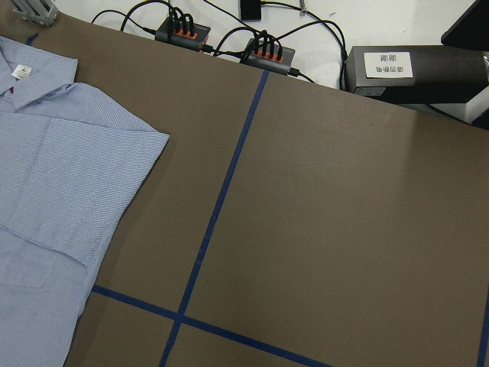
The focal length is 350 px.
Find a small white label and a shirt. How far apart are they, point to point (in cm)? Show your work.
Small white label: pixel (380, 64), depth ≈ 61.4 cm
Shirt: pixel (77, 156), depth ≈ 54.6 cm
Gap across the image ≈ 52.1 cm
Depth gap = 61.4 - 54.6 = 6.8 cm
Distance = √(gap across the image² + depth gap²) = √(52.1² + 6.8²) = 52.5 cm
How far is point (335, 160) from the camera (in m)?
0.538
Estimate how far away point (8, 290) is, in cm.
49.6
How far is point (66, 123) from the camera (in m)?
0.560
